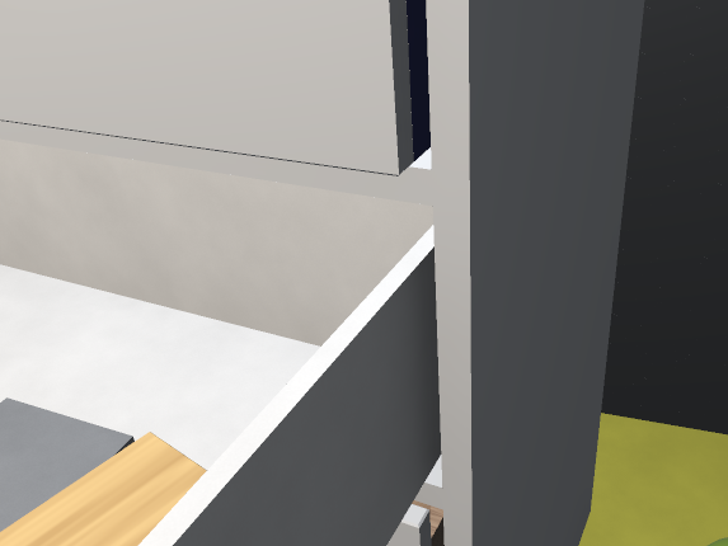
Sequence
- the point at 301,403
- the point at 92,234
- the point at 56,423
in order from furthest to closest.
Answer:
the point at 92,234 → the point at 56,423 → the point at 301,403

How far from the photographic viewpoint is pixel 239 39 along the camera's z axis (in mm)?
267

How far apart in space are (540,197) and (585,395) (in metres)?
0.27

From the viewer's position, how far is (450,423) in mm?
326

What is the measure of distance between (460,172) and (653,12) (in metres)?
0.72

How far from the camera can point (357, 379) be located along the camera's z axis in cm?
26.8

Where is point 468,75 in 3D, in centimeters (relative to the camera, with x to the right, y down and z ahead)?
(3.3, -6.3, 24.6)

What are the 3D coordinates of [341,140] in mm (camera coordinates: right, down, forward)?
(-8, -46, 268)

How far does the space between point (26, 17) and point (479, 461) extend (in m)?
0.27

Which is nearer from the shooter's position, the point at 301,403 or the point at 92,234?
the point at 301,403

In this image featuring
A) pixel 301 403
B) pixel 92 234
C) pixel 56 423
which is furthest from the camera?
pixel 92 234

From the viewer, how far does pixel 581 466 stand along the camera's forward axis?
630 millimetres

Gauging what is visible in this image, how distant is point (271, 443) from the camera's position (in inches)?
8.81

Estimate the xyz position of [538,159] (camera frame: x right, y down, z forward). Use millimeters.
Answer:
(77, -50, 339)

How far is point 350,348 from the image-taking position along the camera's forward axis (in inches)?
10.18

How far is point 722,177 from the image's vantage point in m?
0.94

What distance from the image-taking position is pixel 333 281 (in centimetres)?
41.6

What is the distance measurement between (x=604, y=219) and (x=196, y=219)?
266 mm

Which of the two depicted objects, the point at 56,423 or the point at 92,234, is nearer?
the point at 56,423

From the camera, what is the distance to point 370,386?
0.916 ft

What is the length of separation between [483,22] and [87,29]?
15.4cm
